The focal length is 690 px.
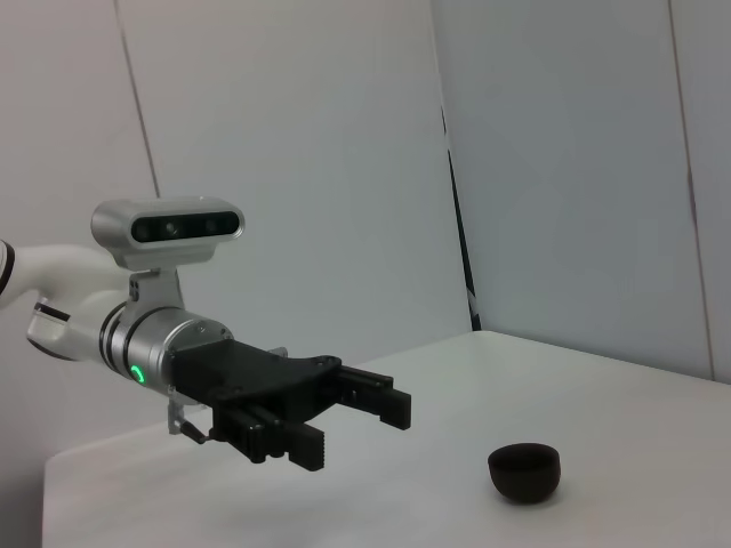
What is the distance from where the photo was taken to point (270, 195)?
881 mm

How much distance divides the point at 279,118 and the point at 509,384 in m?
0.433

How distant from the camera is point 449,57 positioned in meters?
0.952

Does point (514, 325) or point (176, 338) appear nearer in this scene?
point (176, 338)

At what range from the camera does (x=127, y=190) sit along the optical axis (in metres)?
0.810

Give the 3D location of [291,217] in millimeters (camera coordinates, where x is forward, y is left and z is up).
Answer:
(897, 106, 76)

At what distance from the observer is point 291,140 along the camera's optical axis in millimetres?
887

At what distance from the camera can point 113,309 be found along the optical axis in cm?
51.1

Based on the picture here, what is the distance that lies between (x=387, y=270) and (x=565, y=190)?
0.271 metres

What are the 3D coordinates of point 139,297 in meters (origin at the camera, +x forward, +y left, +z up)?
(0.485, 0.163, -0.015)

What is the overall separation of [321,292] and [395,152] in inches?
8.64

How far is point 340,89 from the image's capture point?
90.9 centimetres

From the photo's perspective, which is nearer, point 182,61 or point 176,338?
point 176,338

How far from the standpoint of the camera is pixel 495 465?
1.671 feet

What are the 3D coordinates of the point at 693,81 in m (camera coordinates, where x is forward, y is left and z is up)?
(0.627, -0.288, 0.174)

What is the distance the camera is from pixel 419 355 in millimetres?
949

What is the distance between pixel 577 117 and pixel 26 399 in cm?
68.4

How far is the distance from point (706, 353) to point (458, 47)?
1.641ft

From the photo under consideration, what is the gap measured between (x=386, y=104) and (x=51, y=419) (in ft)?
1.867

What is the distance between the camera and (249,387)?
1.295 feet

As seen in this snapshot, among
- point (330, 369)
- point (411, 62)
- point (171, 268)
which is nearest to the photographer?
point (330, 369)

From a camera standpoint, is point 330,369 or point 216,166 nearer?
point 330,369

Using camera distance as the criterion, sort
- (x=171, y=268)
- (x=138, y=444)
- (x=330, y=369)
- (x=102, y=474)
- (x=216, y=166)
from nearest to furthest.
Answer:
(x=330, y=369) < (x=171, y=268) < (x=102, y=474) < (x=138, y=444) < (x=216, y=166)
